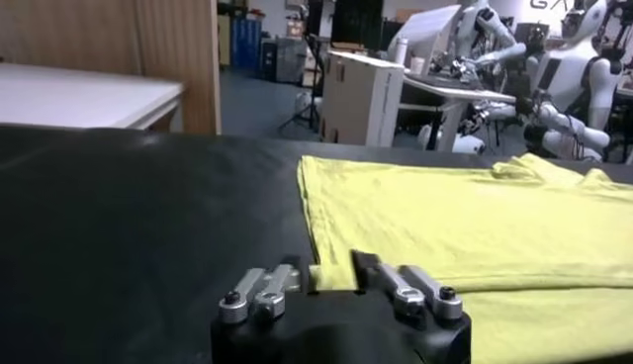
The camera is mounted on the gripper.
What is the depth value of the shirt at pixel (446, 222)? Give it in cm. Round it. About 37 centimetres
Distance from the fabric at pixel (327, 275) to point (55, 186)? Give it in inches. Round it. About 13 inches
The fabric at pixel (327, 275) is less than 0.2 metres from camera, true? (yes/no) No
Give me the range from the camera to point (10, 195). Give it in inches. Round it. About 13 inches
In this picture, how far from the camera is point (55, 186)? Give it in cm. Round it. About 35 centimetres
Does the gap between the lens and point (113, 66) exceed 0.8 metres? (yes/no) Yes
